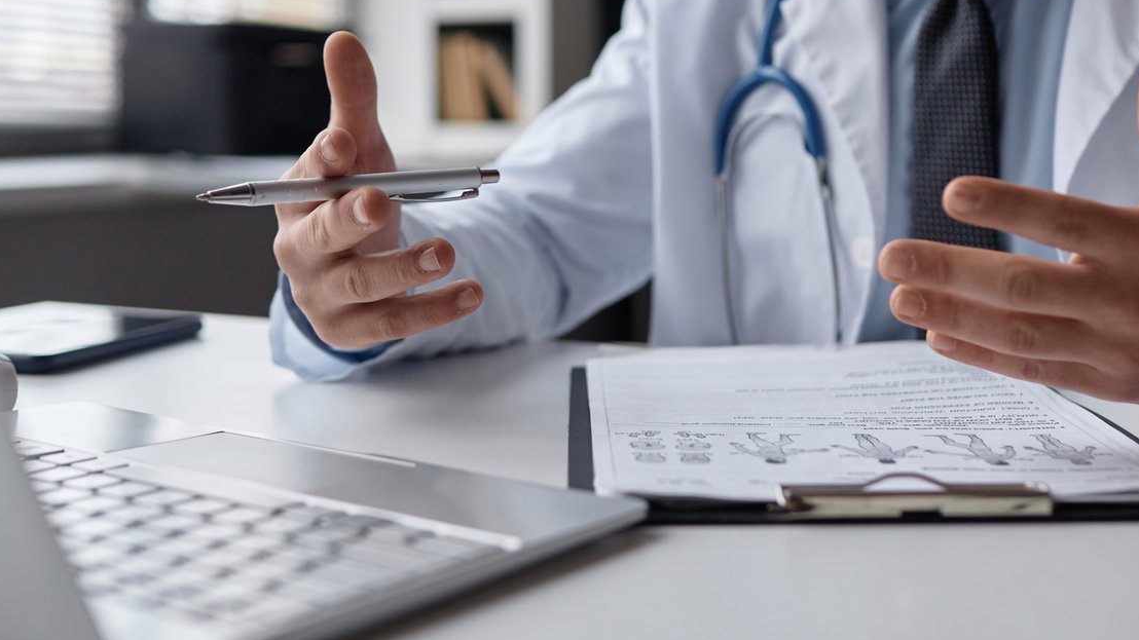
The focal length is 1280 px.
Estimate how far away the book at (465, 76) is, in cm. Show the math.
Edge pixels: (459, 30), (464, 122)
Actual size ≈ 24.0 cm
Size in pixels = sqrt((464 - 459)^2 + (122 - 30)^2) = 92 px
Distance = focal length * actual size / size in pixels = 1280 * 24.0 / 92 = 333.9 cm
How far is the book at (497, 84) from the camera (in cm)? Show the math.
Edge pixels: (483, 38), (512, 121)
Actual size ≈ 23.1 cm
Size in pixels = sqrt((512 - 483)^2 + (121 - 38)^2) = 88 px
Distance = focal length * actual size / size in pixels = 1280 * 23.1 / 88 = 336.0 cm
